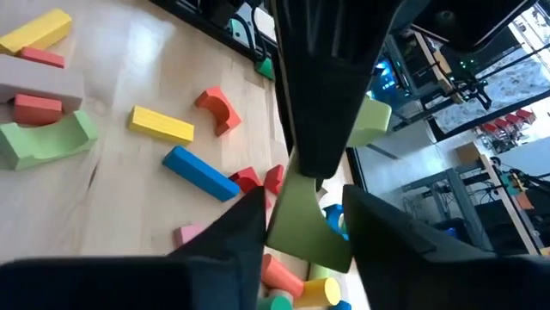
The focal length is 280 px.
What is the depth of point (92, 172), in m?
0.264
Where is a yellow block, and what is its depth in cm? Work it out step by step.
Pixel: (149, 123)
Endpoints: (131, 116), (192, 135)
Span in pixels = √((192 − 131)² + (135 − 116)²) = 64 px
Physical span ≈ 7.1 cm
Distance from the camera = focal length × physical span / span in pixels = 280 × 7.1 / 64 = 31.1 cm
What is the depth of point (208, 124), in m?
0.391
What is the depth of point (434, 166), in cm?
401.9
